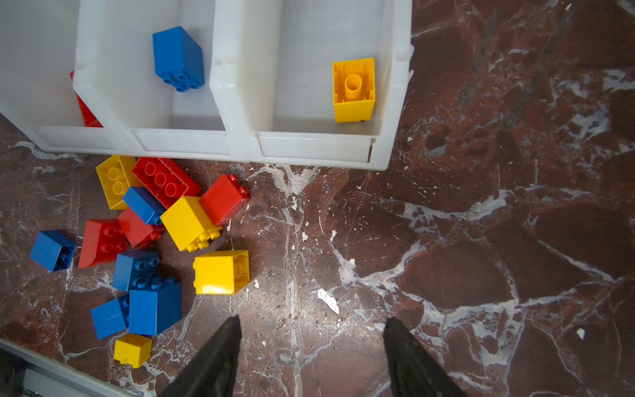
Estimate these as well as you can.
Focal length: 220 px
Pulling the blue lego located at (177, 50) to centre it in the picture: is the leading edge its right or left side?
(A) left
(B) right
(B) right
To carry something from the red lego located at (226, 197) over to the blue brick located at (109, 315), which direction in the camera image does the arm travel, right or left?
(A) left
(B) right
(A) left
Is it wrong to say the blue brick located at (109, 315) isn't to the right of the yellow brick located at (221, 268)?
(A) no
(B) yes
(A) no
